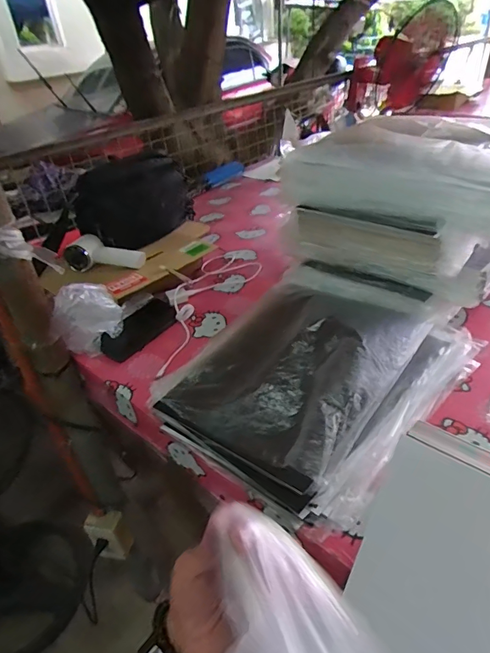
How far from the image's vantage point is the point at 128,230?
944 millimetres

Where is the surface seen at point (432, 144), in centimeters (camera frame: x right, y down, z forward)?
(27.8, -27.1, 64.1)

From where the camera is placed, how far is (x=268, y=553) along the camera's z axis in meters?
0.242

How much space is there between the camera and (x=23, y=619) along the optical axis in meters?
1.248

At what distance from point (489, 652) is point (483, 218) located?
19.74 inches

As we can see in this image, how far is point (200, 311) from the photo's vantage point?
858 mm

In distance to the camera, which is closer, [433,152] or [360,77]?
[433,152]

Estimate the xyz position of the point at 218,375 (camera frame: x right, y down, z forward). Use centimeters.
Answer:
(-4.0, 7.2, 64.4)

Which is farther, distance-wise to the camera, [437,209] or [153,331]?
[153,331]

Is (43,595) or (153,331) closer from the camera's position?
(153,331)

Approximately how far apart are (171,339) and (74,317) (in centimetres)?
17.0

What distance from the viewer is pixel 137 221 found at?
0.958 metres

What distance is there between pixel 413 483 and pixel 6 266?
0.627 metres

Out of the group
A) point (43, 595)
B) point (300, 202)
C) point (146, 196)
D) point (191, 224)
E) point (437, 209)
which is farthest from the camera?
point (43, 595)

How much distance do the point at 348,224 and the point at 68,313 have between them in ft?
1.597

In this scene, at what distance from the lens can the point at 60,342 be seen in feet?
2.452

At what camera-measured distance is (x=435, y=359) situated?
0.630 meters

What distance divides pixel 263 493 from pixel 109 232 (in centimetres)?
62.4

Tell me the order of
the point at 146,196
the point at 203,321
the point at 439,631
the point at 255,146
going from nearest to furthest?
the point at 439,631
the point at 203,321
the point at 146,196
the point at 255,146

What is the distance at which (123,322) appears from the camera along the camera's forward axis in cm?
80.4

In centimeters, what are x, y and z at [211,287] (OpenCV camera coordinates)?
(-7.2, -8.3, 93.1)

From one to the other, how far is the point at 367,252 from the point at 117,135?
0.984 meters

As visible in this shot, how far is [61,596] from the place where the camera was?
1.264 m
